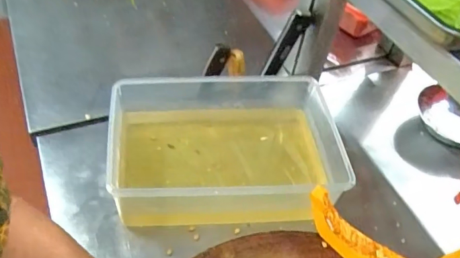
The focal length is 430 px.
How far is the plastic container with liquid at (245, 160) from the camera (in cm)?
68.6
